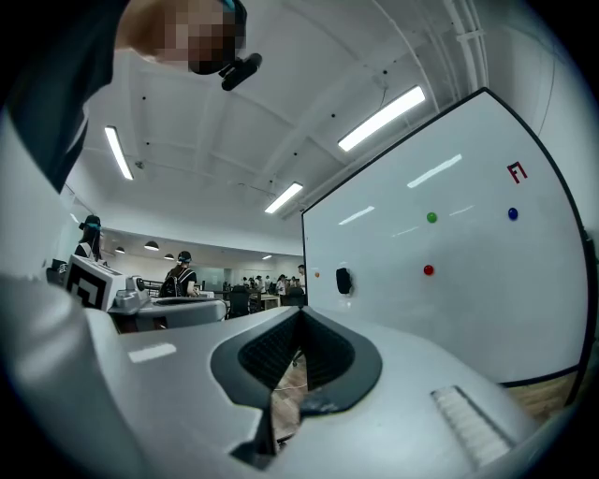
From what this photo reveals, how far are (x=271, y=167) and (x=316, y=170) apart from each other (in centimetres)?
96.9

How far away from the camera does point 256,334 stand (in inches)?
2.51

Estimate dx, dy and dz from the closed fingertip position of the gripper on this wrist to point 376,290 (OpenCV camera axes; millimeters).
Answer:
(296, 151, 378)

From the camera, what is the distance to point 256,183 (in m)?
3.158

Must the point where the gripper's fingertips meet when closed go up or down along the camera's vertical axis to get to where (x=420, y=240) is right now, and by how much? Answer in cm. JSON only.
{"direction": "up", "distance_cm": 4.1}

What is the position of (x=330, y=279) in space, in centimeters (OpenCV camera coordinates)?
(15.3, 21.5, 69.7)

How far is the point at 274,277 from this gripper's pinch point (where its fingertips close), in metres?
5.129

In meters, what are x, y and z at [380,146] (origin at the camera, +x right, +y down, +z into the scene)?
(1.441, -1.648, 2.108)

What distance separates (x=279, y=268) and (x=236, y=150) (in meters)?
3.928

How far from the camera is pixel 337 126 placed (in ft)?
6.370

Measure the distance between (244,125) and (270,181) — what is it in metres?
1.390

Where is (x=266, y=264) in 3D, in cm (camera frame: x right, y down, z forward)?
(-128.3, 100.6, 510.6)

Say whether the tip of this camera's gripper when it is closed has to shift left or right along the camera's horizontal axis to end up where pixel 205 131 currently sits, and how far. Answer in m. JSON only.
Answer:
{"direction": "left", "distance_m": 1.644}

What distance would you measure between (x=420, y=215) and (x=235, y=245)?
4161 mm

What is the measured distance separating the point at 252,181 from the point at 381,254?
3299 mm

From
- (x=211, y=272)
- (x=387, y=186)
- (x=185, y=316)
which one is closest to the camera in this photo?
(x=185, y=316)

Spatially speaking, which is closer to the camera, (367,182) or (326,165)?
(367,182)

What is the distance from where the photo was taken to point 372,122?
1.218 meters

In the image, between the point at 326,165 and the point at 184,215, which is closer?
the point at 326,165

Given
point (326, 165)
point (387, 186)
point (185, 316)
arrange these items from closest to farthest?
point (185, 316), point (387, 186), point (326, 165)

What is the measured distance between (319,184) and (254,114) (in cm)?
209.6

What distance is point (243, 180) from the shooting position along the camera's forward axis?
3.045m

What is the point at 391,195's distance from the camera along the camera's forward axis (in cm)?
47.9

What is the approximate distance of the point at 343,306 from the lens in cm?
60.0

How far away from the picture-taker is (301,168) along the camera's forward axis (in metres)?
2.867

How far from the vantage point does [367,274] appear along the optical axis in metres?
0.531

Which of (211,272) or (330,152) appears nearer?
(330,152)
